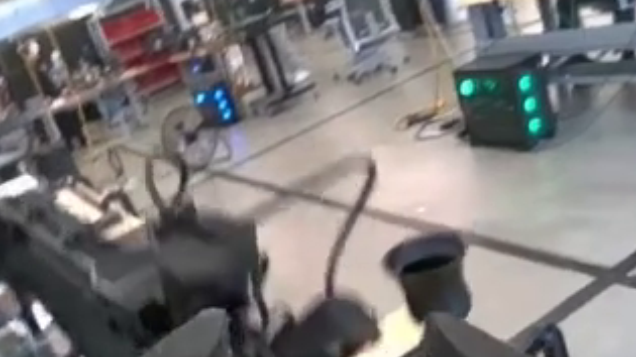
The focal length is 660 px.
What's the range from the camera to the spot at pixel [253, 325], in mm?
about 432 millimeters
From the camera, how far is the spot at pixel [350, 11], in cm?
about 565.0 centimeters
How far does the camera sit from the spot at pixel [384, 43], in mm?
about 5737 millimeters
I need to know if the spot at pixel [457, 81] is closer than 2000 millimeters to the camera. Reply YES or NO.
NO
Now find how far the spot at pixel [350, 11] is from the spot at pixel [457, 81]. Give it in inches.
about 79.0 inches
